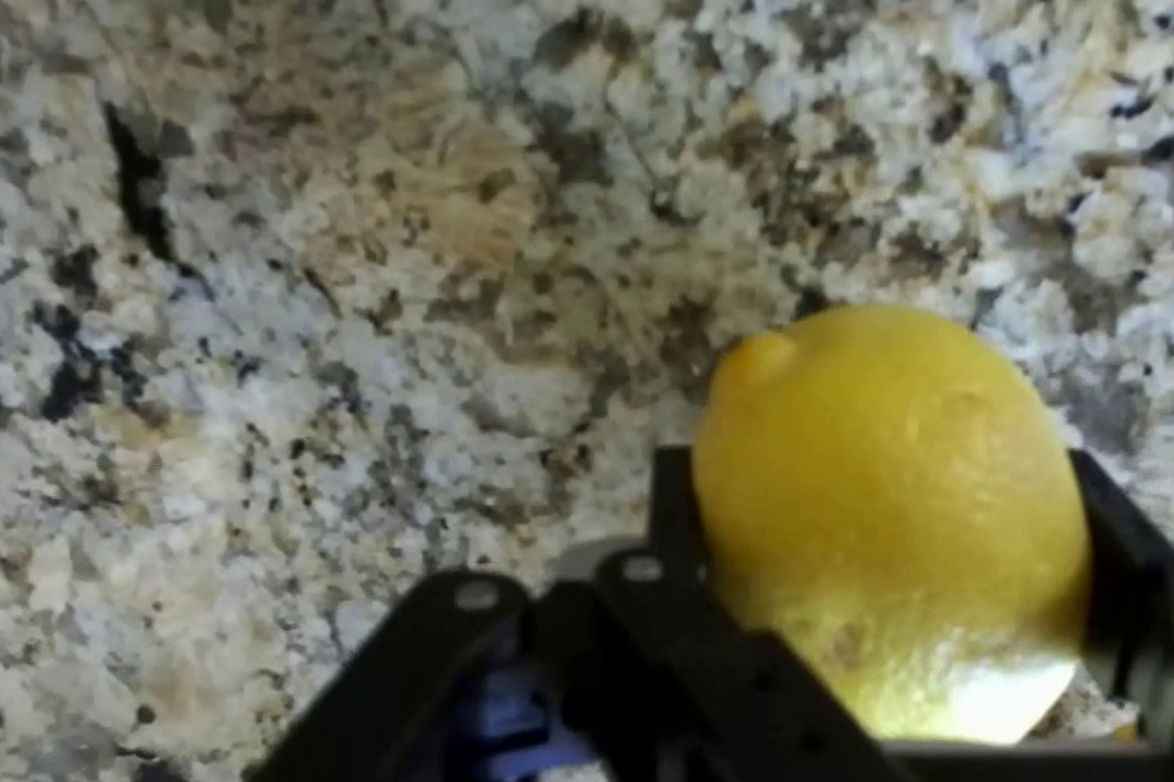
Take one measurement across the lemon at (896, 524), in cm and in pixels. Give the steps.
Real size: about 5.0 cm
Endpoints: (703, 524), (1085, 524)
Size in the image = 1085 - 703 = 382 px
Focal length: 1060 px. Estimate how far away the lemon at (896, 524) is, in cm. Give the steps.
Depth = focal length * real size / size in the image = 1060 * 5.0 / 382 = 13.9 cm
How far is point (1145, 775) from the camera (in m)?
0.094
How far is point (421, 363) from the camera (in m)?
0.194
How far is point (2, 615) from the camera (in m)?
0.217
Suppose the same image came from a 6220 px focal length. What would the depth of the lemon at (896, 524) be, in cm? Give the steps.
Depth = focal length * real size / size in the image = 6220 * 5.0 / 382 = 81.4 cm
